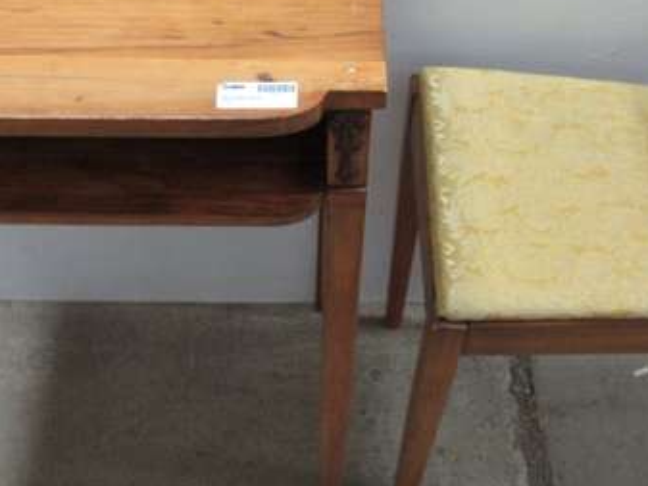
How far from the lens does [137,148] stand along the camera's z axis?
1043 mm

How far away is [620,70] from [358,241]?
569mm

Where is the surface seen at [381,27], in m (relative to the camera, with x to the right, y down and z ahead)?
(0.05, -0.18, 0.93)

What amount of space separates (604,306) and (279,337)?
685mm

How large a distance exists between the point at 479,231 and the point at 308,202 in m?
0.28

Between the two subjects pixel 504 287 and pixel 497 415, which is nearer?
pixel 504 287

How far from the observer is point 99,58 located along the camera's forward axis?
2.96 ft

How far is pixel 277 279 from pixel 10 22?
0.87 meters

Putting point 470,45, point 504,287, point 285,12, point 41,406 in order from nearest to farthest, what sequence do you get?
point 285,12 → point 504,287 → point 470,45 → point 41,406

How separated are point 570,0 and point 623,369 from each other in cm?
64

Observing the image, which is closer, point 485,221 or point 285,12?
point 285,12

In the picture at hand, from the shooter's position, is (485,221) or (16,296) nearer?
(485,221)

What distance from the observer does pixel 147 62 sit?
0.90 metres

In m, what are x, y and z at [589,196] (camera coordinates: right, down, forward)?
(0.30, -0.05, 1.25)

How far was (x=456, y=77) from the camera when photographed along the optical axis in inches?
52.3

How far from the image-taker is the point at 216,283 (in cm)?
175

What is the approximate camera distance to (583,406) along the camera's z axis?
1671mm

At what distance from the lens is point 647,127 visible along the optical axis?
1.31m

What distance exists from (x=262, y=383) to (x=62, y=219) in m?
0.75

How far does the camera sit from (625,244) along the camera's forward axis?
1.21m

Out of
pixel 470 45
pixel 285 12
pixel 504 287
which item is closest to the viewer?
pixel 285 12

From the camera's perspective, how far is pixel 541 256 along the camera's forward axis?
1.20m

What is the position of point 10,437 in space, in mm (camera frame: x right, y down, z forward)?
(-467, 289, 1617)
